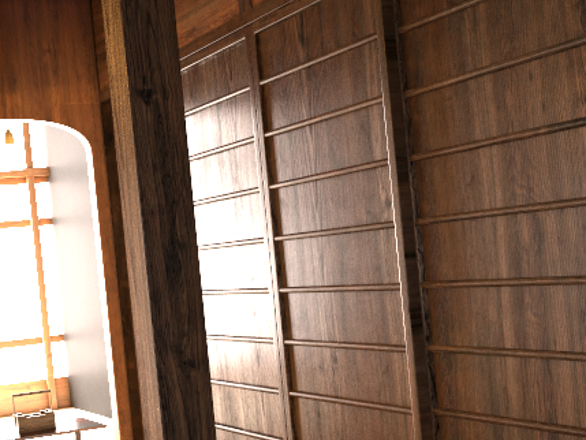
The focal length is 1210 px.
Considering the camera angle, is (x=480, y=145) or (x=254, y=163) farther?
(x=254, y=163)

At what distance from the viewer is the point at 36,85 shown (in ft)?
20.0

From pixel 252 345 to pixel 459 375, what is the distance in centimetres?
141

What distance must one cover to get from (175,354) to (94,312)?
7.35 metres

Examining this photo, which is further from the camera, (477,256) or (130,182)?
(477,256)

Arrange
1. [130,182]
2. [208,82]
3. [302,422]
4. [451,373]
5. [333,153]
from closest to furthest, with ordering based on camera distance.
[130,182] → [451,373] → [333,153] → [302,422] → [208,82]

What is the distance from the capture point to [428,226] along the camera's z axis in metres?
3.63

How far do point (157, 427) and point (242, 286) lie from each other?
260 centimetres

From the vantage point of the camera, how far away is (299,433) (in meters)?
4.44

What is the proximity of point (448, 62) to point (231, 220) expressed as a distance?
5.32ft

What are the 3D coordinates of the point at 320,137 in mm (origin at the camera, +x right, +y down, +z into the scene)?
(92, -278, 4119)

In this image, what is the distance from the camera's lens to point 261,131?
14.7ft

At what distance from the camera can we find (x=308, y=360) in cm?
433

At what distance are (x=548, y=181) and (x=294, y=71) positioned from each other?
1366mm

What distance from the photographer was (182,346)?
7.30 feet

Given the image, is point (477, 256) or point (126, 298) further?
point (126, 298)

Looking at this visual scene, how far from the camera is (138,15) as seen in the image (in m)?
2.23

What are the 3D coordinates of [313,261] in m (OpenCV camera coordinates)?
(0.07, 0.15, 4.23)

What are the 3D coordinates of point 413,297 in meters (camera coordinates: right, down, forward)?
(0.36, 0.23, 3.65)

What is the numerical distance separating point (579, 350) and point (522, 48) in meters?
0.79

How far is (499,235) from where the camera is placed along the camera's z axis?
130 inches

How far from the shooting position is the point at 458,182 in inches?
137

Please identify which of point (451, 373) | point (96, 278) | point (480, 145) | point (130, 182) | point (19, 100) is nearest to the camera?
point (130, 182)
